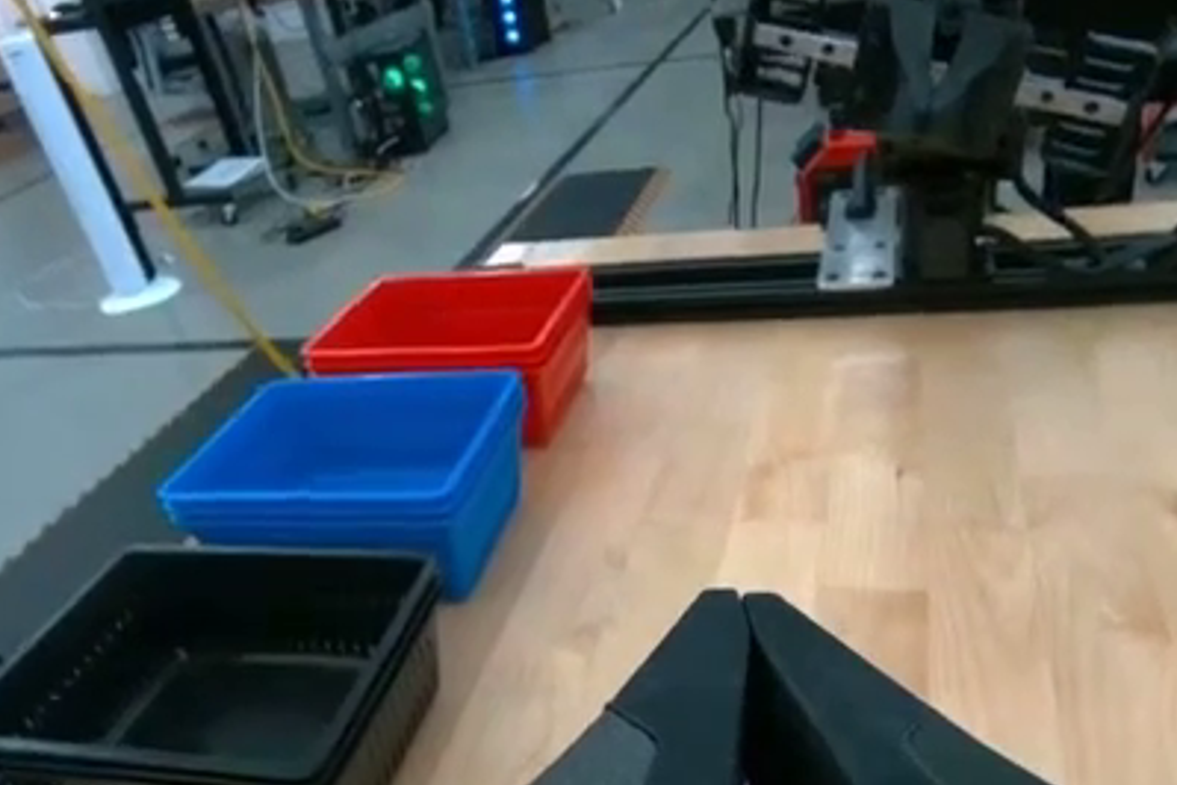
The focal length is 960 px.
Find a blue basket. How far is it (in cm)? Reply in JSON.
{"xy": [361, 461], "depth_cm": 54.5}
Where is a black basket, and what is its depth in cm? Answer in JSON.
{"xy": [216, 692], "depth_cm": 41.9}
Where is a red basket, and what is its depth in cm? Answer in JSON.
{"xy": [500, 320], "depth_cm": 63.9}
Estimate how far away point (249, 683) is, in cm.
41.9
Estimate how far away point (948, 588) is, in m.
0.419
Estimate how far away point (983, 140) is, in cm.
43.6
